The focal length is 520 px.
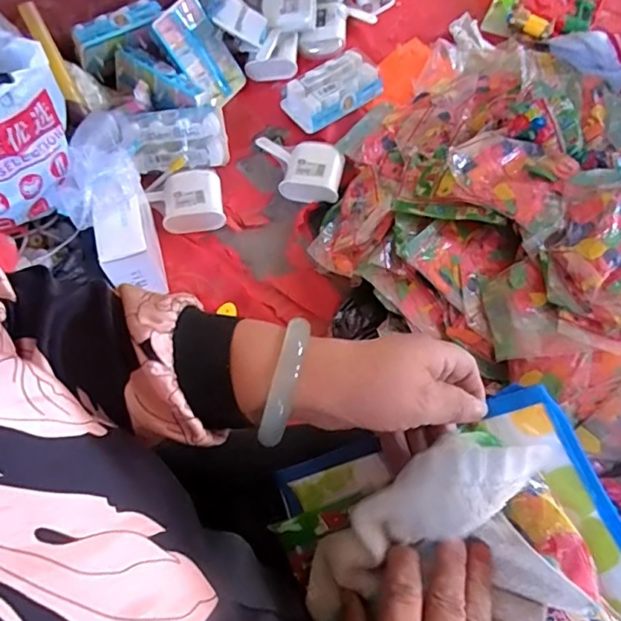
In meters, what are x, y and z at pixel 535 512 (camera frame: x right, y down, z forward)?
(0.137, 0.123, 0.318)

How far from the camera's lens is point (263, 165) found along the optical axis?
1001 mm

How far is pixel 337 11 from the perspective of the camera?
110.4cm

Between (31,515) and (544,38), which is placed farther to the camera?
(544,38)

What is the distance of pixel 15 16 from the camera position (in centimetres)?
85.9

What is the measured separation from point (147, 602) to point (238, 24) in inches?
39.90

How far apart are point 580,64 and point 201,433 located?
1.137 meters

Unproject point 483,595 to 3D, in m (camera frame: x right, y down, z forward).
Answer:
(0.096, 0.158, 0.291)

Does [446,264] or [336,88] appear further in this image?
[336,88]

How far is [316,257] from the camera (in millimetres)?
888

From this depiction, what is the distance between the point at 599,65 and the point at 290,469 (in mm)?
1086

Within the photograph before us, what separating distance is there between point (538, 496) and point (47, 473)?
272mm

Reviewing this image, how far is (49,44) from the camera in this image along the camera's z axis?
0.825 m

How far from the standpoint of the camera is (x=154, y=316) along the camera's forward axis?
0.941 feet

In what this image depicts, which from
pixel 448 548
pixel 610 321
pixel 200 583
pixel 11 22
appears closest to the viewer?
pixel 200 583

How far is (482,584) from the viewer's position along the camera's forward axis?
29.6 cm

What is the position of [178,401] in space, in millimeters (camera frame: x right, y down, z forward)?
(-69, 48, 276)

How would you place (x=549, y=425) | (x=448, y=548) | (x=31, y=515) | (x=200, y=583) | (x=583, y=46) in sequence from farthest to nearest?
(x=583, y=46) > (x=549, y=425) > (x=448, y=548) > (x=200, y=583) > (x=31, y=515)

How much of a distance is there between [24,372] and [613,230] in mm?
827

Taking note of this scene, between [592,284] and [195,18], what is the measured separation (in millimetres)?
827

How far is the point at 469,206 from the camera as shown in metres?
0.860

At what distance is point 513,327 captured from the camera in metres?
0.775

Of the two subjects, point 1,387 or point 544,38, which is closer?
point 1,387
